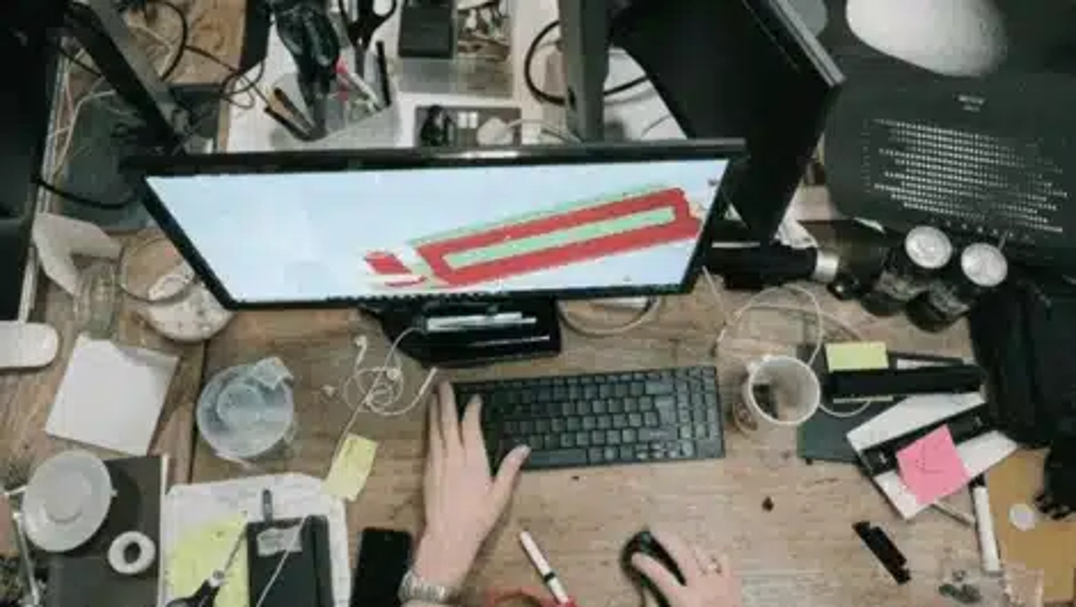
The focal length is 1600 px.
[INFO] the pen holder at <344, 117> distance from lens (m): 2.07
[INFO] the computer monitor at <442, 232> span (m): 0.59
